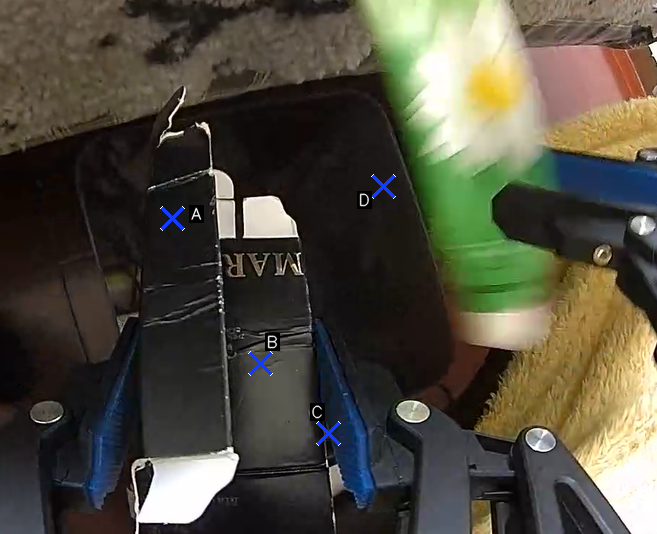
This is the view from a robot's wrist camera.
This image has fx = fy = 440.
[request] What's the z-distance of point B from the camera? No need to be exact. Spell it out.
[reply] one hundred two millimetres
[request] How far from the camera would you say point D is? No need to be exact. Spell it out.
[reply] two hundred seventy-eight millimetres
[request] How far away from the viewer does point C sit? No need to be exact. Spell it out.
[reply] ninety-three millimetres
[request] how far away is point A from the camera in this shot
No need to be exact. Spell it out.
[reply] ninety-four millimetres
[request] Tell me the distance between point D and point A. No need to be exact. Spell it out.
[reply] two hundred one millimetres
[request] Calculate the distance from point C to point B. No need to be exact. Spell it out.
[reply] twenty-three millimetres
